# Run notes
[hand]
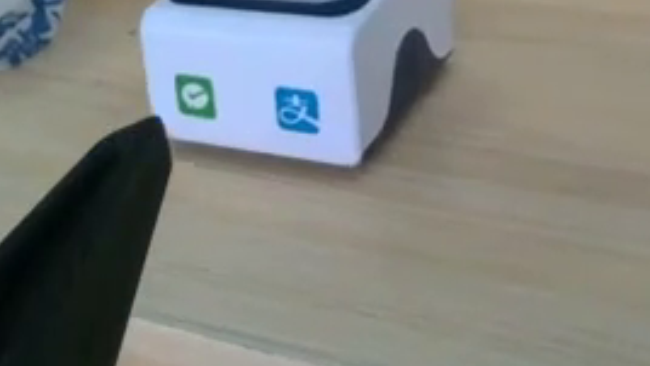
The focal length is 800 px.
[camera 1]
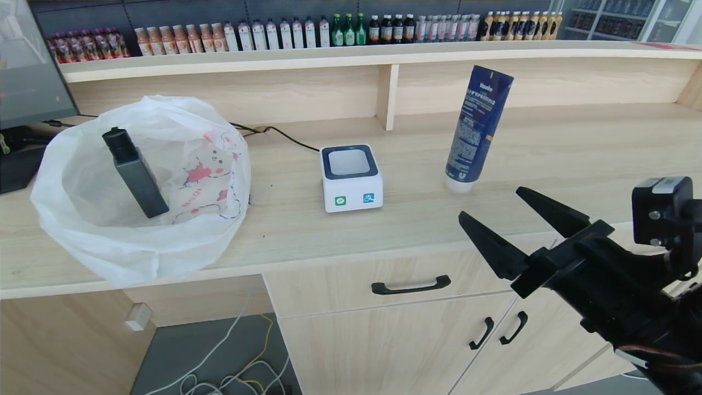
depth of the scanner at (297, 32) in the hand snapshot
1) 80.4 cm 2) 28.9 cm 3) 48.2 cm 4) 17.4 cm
2

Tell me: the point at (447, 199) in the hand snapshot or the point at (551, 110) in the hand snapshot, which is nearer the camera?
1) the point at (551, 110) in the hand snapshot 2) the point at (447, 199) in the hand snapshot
2

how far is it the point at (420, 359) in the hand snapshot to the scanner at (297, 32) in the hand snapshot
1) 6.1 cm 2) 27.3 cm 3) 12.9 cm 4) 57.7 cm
3

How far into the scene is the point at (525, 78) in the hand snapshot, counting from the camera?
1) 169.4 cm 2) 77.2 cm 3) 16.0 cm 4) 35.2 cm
4

